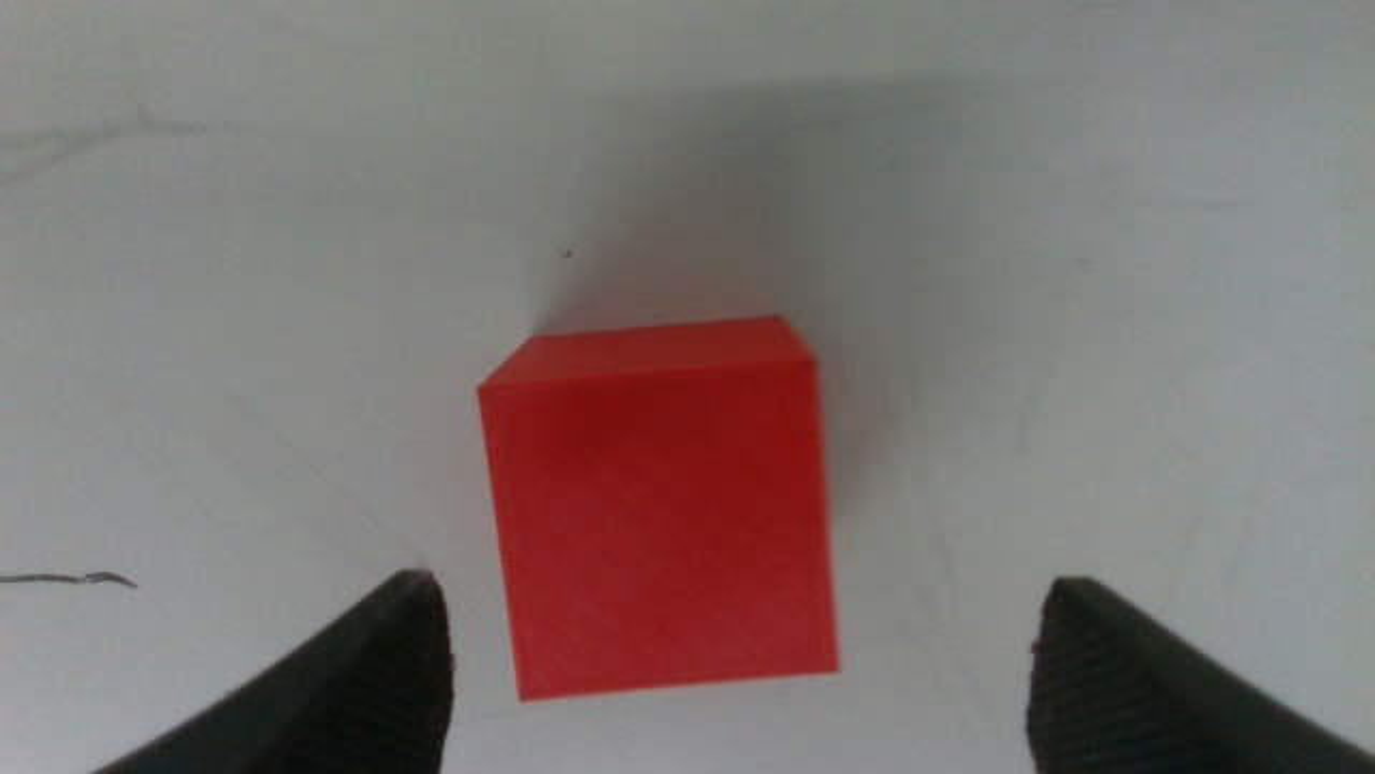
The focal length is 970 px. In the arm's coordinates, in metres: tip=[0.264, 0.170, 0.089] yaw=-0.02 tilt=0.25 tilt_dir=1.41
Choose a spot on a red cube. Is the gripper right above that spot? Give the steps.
Red cube: pixel (654, 506)
Spot straight below the gripper: (720, 595)
Gap right in the picture ≈ -0.009 m
Gap up in the picture ≈ 0.013 m
Picture right, in the arm's axes = (cos(yaw), sin(yaw)) = (cos(-0.02), sin(-0.02)) = (1.000, -0.020)
Picture up, in the arm's axes = (-sin(yaw), cos(yaw)) = (0.020, 1.000)
Move = gap right · picture right + gap up · picture up = -0.009 · (1.000, -0.020) + 0.013 · (0.020, 1.000) = (-0.009, 0.013) m
New position = tip + move = (0.264, 0.170) + (-0.009, 0.013) = (0.255, 0.183) m
Distance to move = √((-0.009)² + 0.013²) = 0.016 m
Lined up (within 0.02 m)? 0.016 < 0.02, so yes
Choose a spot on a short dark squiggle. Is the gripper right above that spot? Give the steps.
Short dark squiggle: pixel (52, 579)
Spot straight below the gripper: (720, 595)
Gap right in the picture ≈ -0.125 m
Gap up in the picture ≈ -0.010 m
Picture right, in the arm's axes = (cos(yaw), sin(yaw)) = (cos(-0.02), sin(-0.02)) = (1.000, -0.020)
Picture up, in the arm's axes = (-sin(yaw), cos(yaw)) = (0.020, 1.000)
Move = gap right · picture right + gap up · picture up = -0.125 · (1.000, -0.020) + (-0.010) · (0.020, 1.000) = (-0.125, -0.007) m
New position = tip + move = (0.264, 0.170) + (-0.125, -0.007) = (0.139, 0.163) m
Distance to move = √((-0.125)² + (-0.007)²) = 0.125 m
Lined up (within 0.02 m)? 0.125 ≥ 0.02, so no
